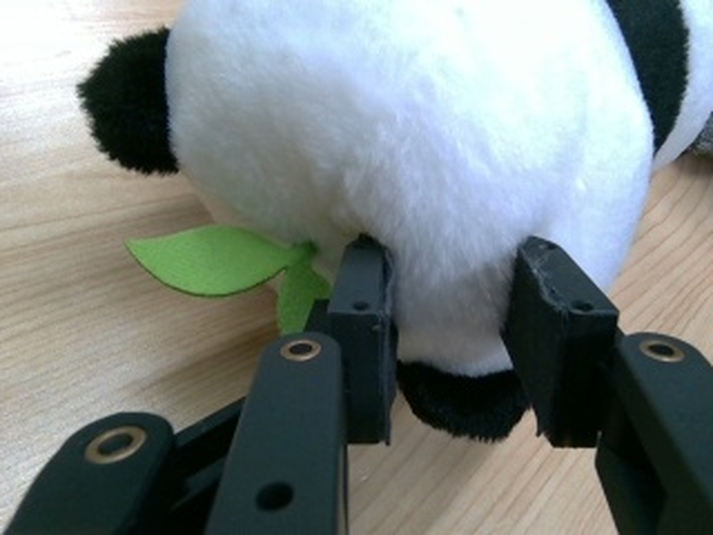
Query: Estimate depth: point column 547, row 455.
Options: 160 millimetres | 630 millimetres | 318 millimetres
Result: 160 millimetres
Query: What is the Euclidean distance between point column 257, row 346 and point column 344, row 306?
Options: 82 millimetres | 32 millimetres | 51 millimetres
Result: 82 millimetres
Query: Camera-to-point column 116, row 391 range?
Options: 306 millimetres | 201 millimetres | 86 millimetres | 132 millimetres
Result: 132 millimetres
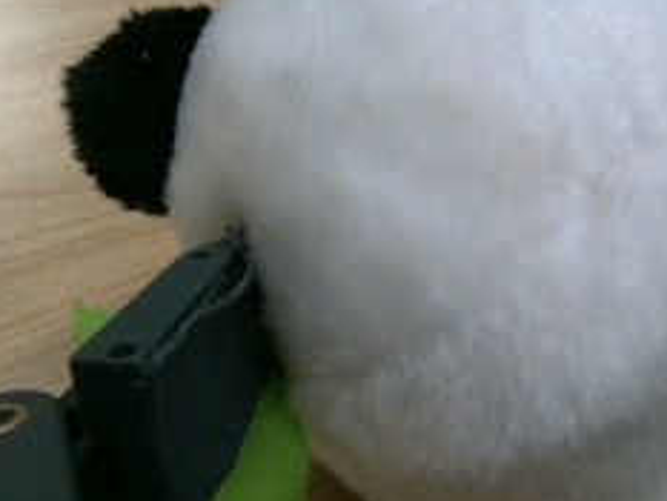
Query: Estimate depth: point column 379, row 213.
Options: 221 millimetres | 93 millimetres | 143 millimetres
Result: 93 millimetres
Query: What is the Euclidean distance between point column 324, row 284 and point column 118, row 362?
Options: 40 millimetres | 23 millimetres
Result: 40 millimetres
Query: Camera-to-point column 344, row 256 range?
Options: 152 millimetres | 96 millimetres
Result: 96 millimetres
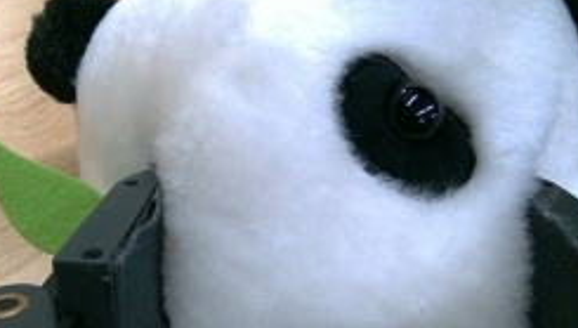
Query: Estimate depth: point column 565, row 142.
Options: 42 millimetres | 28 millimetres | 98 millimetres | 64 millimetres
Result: 98 millimetres
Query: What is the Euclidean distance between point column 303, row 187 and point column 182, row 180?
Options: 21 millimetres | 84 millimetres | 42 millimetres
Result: 21 millimetres
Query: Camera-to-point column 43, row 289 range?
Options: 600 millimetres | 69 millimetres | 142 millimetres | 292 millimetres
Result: 69 millimetres
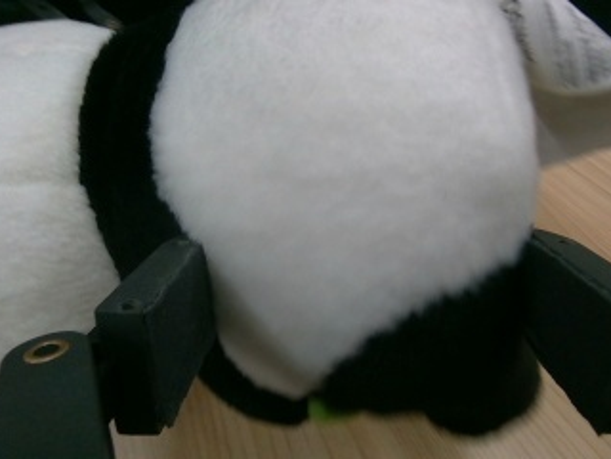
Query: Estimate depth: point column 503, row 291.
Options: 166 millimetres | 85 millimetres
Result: 85 millimetres
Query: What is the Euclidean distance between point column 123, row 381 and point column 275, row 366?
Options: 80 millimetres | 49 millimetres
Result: 49 millimetres
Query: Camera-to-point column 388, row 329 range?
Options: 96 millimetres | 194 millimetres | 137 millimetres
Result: 96 millimetres
